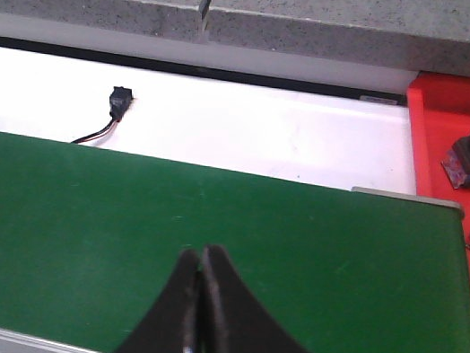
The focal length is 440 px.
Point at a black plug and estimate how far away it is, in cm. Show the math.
Pixel: (121, 98)
Opposite edges: (111, 117), (126, 88)
Apparent size = √((126 − 111)² + (117 − 88)²) = 33 px
True size ≈ 3.7 cm
Distance from the camera = focal length × true size ÷ apparent size = 440 × 3.7 ÷ 33 = 49.3 cm
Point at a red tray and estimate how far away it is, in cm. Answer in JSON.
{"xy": [444, 102], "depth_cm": 45.3}
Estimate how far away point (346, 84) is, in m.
0.480
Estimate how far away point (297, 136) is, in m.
0.450
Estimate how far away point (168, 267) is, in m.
0.293
